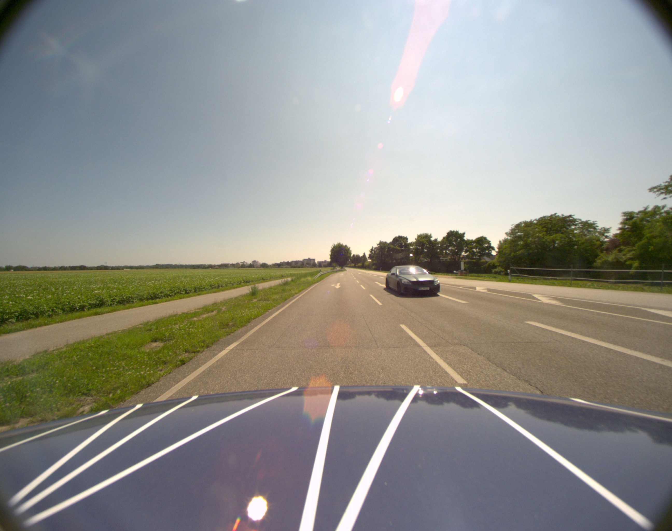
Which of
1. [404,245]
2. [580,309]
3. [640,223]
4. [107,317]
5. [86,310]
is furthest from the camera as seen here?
[404,245]

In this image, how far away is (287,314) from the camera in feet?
27.6

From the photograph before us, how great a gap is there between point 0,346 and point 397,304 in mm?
11395

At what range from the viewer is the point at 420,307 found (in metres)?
8.81

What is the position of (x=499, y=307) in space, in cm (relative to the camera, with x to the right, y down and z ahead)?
(572, 139, 831)

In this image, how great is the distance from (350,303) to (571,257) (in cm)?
6104

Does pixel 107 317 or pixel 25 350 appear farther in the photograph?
pixel 107 317

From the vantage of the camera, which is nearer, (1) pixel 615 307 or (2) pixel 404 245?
(1) pixel 615 307

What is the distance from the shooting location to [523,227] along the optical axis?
181 ft

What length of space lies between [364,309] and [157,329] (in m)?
6.31

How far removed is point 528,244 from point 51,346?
71.9m

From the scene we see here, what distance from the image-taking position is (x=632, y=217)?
116 feet

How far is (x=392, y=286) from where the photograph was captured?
13.0 m

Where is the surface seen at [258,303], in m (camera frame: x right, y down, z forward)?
(-3.31, 1.47, 9.91)

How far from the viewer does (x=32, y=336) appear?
6609 millimetres

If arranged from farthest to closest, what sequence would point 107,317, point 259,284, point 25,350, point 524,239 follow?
point 524,239, point 259,284, point 107,317, point 25,350

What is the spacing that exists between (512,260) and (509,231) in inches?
338

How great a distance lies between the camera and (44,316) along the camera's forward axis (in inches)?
333

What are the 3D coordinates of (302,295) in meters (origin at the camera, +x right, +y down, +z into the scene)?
(-1.98, 1.55, 13.25)

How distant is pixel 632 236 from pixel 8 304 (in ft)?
197

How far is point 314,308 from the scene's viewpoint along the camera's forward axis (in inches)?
366

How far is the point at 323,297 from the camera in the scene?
12.6 m
